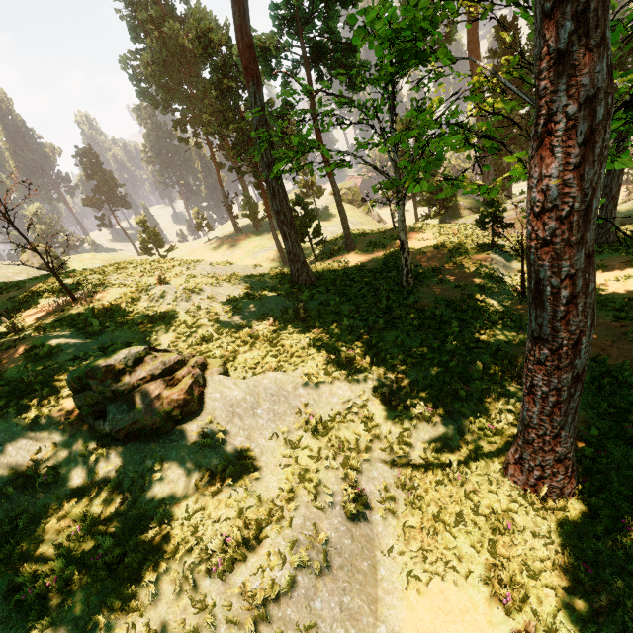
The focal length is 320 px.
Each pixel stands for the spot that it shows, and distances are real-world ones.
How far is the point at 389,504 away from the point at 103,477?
650 centimetres

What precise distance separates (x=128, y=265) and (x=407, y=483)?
18569 mm

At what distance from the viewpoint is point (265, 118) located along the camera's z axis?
1398 cm

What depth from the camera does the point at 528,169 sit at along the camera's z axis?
4.32 metres

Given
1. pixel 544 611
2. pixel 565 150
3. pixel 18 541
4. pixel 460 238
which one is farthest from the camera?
pixel 460 238

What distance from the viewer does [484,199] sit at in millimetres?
38250

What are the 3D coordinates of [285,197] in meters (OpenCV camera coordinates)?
(-1.52, -5.81, 15.44)

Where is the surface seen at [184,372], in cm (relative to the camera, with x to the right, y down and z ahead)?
(-339, 144, 813)

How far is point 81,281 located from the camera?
1584 cm

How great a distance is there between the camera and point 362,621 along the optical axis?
5.72m

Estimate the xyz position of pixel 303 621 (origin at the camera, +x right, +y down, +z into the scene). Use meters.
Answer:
(-0.22, 5.12, 5.31)

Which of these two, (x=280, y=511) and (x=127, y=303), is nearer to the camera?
(x=280, y=511)

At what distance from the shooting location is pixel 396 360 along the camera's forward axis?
34.0 ft

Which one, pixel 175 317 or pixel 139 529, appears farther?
pixel 175 317

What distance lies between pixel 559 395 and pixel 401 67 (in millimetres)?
10194

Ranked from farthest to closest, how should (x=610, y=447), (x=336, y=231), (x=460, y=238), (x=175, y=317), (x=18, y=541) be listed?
(x=336, y=231) → (x=460, y=238) → (x=175, y=317) → (x=610, y=447) → (x=18, y=541)

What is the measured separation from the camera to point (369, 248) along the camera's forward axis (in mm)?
25766

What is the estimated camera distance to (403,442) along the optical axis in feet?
27.2

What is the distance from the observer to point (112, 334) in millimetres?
11656

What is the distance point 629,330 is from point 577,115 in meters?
10.4

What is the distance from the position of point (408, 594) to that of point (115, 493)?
6320 millimetres

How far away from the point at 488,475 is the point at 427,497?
4.97 feet

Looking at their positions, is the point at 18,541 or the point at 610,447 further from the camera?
the point at 610,447
